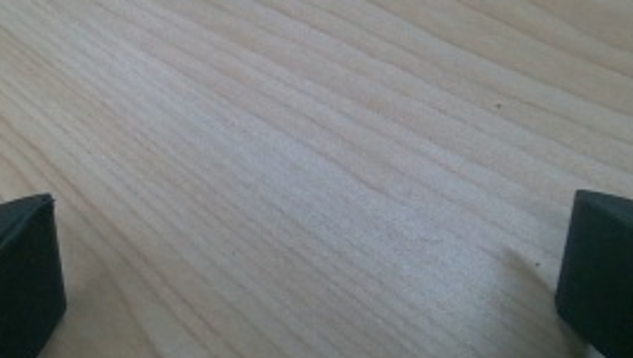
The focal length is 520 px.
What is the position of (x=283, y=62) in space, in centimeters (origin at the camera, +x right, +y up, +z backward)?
(-0.8, 2.7, -12.1)

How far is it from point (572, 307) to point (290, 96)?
0.07 meters

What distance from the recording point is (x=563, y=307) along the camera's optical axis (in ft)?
0.33

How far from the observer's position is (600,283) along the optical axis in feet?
0.27

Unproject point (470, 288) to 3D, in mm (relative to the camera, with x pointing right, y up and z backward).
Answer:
(29, -21, -101)

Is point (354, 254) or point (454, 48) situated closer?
point (354, 254)

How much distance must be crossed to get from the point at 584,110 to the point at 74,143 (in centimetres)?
11.3

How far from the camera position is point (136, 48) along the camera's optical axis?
11.8 cm

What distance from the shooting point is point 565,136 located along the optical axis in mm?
119

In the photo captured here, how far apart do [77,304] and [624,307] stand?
89 mm

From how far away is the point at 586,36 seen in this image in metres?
0.13

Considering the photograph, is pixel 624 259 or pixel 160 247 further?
pixel 160 247

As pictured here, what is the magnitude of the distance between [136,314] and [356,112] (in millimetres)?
63

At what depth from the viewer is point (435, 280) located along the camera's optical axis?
3.99 inches

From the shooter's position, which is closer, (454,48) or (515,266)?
(515,266)

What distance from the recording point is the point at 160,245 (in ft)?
0.32

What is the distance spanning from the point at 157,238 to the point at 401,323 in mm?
49

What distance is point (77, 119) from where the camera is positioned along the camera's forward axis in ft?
0.36

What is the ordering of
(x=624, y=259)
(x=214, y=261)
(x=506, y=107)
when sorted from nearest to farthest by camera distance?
(x=624, y=259), (x=214, y=261), (x=506, y=107)

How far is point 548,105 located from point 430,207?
4.0cm

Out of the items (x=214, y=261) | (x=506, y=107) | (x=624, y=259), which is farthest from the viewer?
(x=506, y=107)

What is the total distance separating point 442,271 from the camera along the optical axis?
102 mm

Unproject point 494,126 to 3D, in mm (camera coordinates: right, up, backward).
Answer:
(39, 12, -118)
